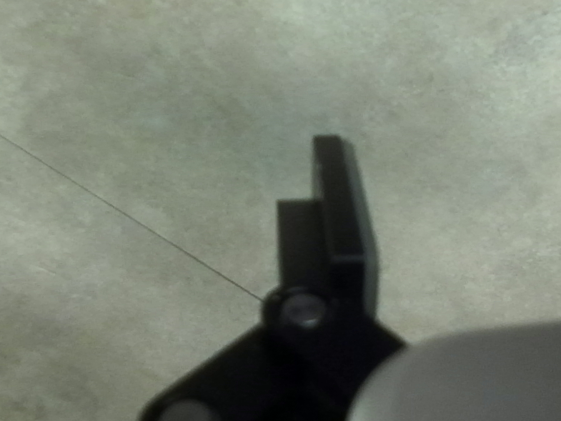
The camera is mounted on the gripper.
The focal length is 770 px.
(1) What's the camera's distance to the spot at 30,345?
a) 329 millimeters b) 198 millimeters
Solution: a
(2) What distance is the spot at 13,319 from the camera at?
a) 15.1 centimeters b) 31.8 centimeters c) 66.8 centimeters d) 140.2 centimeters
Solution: b
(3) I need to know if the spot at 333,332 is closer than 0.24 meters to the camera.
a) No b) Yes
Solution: b
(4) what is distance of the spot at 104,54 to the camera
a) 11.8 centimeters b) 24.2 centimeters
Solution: b
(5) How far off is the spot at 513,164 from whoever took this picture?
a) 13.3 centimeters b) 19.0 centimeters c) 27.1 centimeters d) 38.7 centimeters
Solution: c
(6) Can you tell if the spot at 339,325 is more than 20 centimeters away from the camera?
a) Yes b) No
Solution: b
